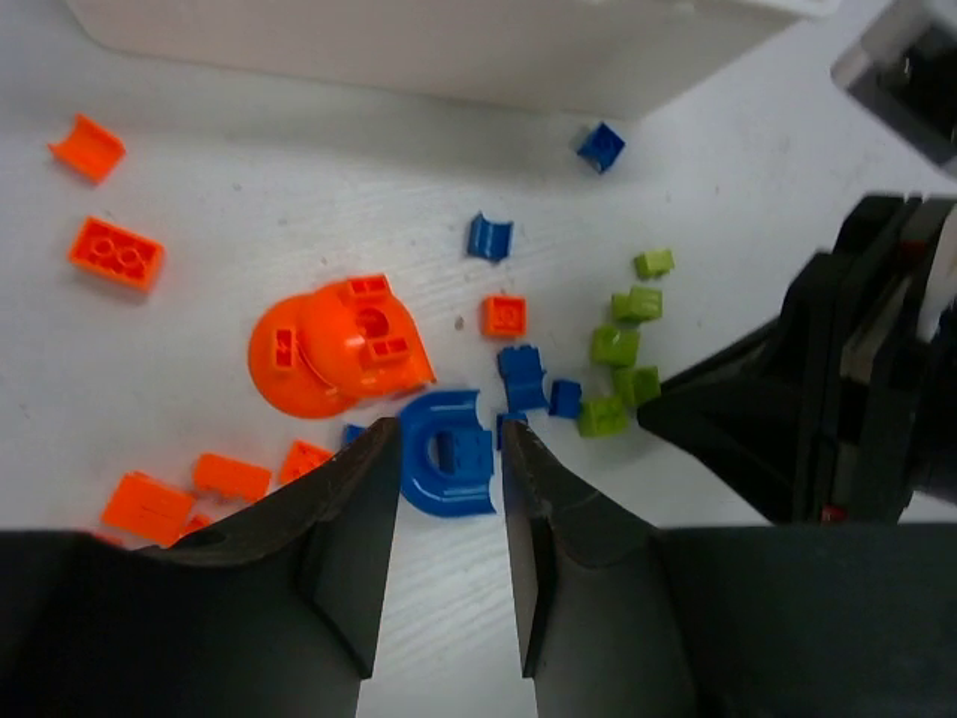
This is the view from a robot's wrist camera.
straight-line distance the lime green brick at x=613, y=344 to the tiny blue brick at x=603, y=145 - 9 centimetres
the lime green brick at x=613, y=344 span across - 2 centimetres
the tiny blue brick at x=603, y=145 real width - 2 centimetres
